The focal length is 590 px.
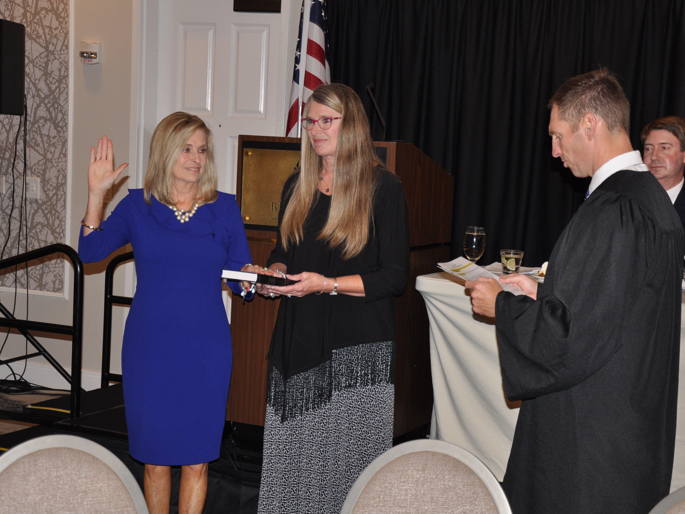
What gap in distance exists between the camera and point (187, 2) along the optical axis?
4426 mm

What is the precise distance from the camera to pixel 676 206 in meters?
3.11

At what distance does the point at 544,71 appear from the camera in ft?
12.8

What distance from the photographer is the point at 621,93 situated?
1413mm

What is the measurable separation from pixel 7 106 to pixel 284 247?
3036 millimetres

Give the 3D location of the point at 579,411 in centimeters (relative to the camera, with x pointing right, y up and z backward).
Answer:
(56, -36, -138)

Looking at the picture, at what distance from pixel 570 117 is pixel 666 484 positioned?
94 centimetres

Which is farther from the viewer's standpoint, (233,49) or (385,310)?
(233,49)

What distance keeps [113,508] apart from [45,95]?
429 centimetres

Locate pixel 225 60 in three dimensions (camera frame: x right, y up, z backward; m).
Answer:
(-0.87, 1.46, -4.41)

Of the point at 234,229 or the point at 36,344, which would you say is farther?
the point at 36,344

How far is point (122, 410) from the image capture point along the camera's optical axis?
2.97m

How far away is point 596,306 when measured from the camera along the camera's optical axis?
1284mm

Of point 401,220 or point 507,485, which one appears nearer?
point 507,485

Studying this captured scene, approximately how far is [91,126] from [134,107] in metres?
0.40

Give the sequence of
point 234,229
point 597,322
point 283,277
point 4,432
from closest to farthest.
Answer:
point 597,322, point 283,277, point 234,229, point 4,432

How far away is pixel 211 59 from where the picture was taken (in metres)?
4.44

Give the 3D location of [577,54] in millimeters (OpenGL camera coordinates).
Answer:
(1530, 1323, -3824)

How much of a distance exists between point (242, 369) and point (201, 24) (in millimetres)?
2821

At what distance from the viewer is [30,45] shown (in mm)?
4631

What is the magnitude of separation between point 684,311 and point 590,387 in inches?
44.5

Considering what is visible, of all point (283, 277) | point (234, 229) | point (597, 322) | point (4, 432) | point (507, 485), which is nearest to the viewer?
point (597, 322)

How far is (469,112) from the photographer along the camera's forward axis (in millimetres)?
4085
